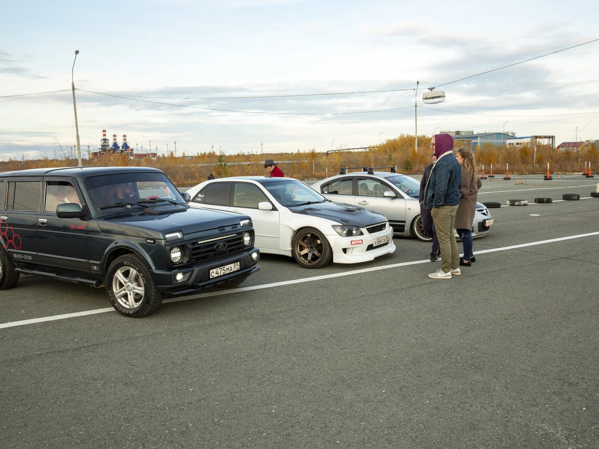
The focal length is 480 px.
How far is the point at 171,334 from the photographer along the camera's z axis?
4952mm

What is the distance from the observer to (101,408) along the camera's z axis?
136 inches

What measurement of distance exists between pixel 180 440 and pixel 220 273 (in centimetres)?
278

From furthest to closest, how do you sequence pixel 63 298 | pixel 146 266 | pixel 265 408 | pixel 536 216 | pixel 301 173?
pixel 301 173, pixel 536 216, pixel 63 298, pixel 146 266, pixel 265 408

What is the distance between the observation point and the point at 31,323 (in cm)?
539

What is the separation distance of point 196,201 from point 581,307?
648 centimetres

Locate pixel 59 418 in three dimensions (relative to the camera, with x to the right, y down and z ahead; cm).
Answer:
(-166, 134, 334)

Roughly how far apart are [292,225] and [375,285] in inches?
76.0

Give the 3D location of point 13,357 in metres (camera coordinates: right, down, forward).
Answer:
(-2.63, 1.23, 4.44)

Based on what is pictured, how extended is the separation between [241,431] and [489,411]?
1686 millimetres

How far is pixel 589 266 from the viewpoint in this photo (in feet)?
24.8

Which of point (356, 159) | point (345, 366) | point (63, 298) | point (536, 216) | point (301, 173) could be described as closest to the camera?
point (345, 366)

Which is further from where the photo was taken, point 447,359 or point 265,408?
point 447,359

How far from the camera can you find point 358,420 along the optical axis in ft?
10.5

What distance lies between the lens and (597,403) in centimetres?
340

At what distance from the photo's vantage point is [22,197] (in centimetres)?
662

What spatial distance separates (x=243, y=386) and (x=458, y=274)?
442 cm

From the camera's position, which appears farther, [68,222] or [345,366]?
[68,222]

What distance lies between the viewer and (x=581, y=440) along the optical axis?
2954 mm

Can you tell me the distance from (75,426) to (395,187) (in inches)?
322

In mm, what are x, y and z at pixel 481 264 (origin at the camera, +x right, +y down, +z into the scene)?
(2973, 658, 7931)

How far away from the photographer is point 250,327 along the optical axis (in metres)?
5.13

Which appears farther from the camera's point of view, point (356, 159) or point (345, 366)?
point (356, 159)
